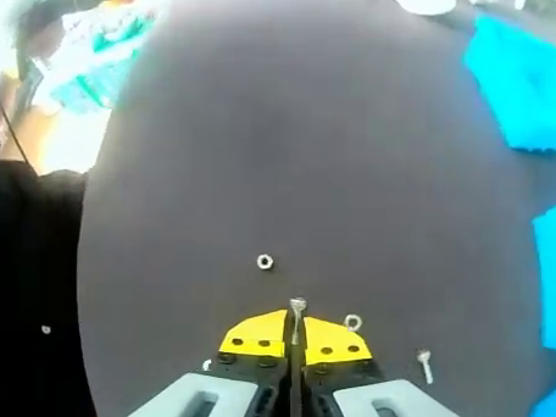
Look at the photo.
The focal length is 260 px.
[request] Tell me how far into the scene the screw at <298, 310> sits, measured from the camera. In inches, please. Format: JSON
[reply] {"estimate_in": 5.0}
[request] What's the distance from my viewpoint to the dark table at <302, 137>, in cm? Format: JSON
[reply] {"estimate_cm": 16.1}
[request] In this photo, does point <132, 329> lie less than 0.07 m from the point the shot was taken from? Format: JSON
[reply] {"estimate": false}
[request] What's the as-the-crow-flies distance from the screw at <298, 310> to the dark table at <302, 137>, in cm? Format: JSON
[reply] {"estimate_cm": 10.5}
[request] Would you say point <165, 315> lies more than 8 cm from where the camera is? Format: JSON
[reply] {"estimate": true}
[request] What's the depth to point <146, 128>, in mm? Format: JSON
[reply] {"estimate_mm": 178}
